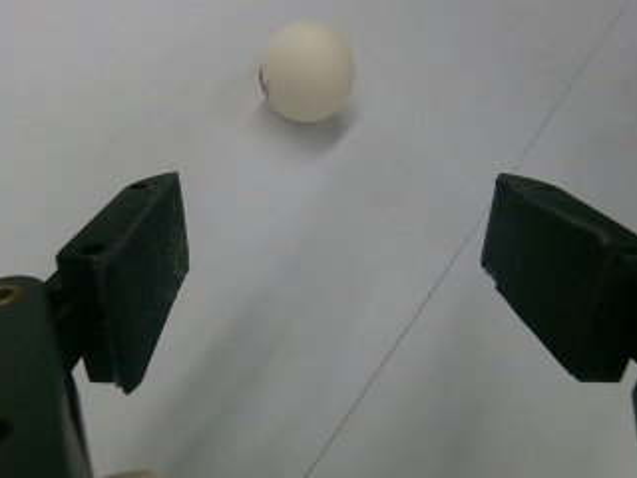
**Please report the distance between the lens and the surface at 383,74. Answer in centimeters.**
21.7

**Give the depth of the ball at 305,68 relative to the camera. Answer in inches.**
6.4

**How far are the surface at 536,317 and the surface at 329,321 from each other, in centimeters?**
7.4

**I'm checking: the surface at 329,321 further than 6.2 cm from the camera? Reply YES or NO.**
YES

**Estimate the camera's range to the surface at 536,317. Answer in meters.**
0.095

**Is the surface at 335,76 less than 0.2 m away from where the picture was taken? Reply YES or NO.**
YES

